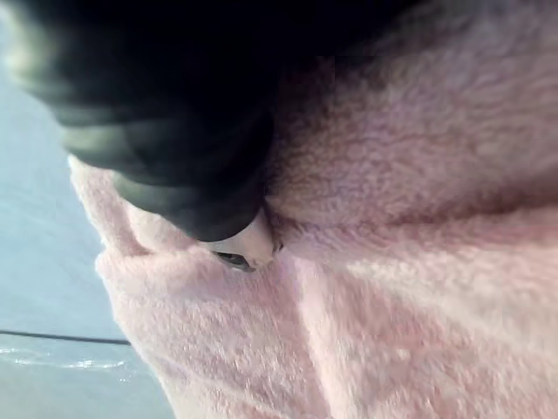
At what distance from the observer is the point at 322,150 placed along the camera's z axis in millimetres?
80

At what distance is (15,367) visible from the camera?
26.9 centimetres

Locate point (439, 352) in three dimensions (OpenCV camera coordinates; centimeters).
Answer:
(5.6, 4.5, 8.8)

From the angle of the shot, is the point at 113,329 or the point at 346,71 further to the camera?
the point at 113,329

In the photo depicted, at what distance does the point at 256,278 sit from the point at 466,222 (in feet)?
0.232

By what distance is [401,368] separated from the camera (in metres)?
0.090

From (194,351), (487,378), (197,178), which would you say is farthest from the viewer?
(194,351)

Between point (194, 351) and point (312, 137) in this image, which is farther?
point (194, 351)

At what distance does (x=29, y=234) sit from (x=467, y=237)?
281 millimetres

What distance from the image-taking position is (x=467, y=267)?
7.9cm

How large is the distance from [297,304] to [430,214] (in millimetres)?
55

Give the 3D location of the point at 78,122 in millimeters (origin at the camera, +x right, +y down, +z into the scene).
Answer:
(-36, -18, 50)

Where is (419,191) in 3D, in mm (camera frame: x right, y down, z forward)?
(44, -8, 77)

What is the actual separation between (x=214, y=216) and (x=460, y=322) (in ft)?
0.279

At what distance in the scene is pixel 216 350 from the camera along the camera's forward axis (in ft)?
0.369

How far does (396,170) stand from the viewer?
76mm

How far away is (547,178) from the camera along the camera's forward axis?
0.223ft

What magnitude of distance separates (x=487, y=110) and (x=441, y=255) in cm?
4.1

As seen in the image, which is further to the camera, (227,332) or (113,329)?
(113,329)

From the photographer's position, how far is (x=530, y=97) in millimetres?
62

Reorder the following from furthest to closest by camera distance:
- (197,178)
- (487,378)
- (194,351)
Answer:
(194,351) > (487,378) > (197,178)

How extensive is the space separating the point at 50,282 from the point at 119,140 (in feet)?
0.779

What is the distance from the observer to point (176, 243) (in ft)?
0.323
